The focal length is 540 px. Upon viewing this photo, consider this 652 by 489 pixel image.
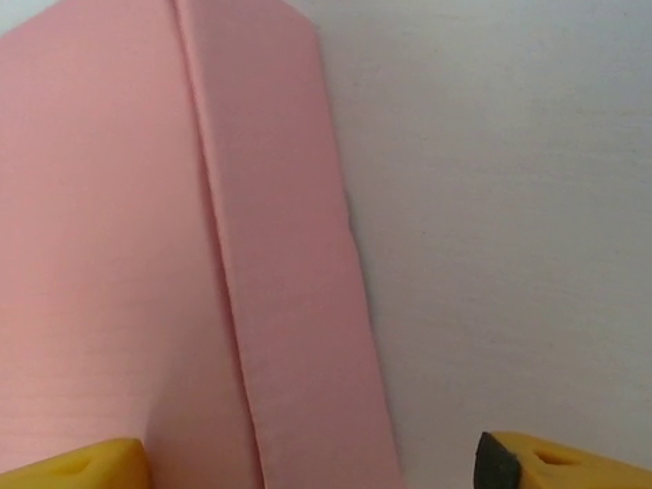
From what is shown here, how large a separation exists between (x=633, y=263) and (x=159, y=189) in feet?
0.258

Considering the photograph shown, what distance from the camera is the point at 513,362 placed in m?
0.101

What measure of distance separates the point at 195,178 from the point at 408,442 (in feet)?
0.231

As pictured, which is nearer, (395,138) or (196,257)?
(196,257)

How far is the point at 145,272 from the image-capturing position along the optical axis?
0.087m

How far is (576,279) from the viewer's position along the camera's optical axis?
3.73 inches

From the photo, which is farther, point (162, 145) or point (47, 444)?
point (47, 444)

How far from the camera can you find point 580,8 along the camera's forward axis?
0.091 m

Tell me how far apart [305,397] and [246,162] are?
4.0cm

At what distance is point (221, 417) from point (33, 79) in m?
0.069

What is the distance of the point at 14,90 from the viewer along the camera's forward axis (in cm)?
9.9

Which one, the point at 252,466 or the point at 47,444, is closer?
the point at 252,466

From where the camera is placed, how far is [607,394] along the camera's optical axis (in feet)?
0.309

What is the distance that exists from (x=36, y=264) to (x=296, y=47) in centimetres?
6.4

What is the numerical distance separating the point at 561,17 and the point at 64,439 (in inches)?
4.65

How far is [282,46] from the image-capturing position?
3.91 inches

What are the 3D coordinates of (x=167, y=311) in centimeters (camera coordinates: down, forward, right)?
(1.1, 8.6, -2.5)

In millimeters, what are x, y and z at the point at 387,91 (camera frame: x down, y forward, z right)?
(-30, 107, 12)

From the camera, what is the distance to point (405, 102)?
0.345 ft

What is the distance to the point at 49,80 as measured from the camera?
9.4cm

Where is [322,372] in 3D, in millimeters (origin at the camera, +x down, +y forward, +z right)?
(23, 96, -1)
